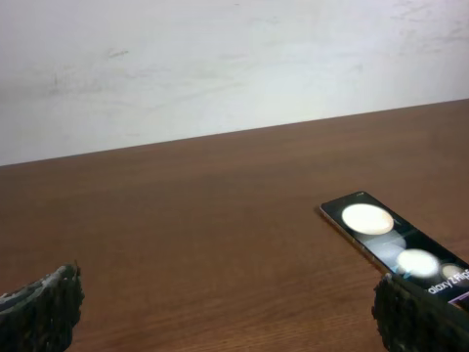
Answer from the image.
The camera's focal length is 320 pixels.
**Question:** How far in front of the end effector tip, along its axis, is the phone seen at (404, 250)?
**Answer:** Roughly 186 millimeters.

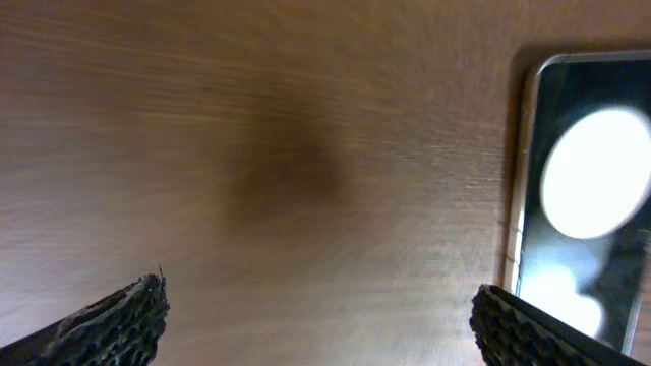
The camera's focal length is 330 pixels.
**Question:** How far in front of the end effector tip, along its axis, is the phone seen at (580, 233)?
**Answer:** Roughly 52 millimeters.

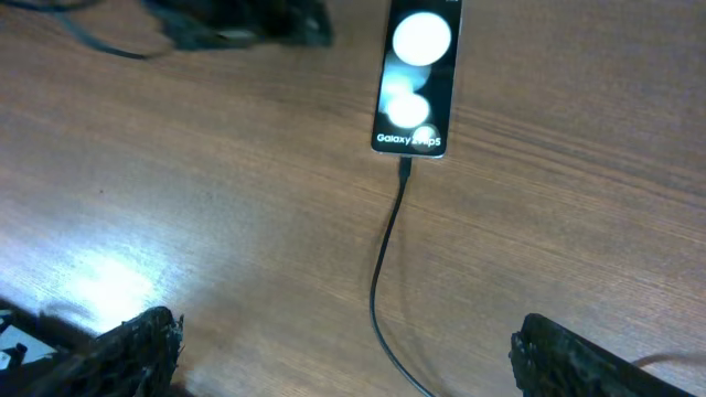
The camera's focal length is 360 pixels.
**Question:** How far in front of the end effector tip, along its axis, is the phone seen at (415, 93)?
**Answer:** Roughly 284 millimeters.

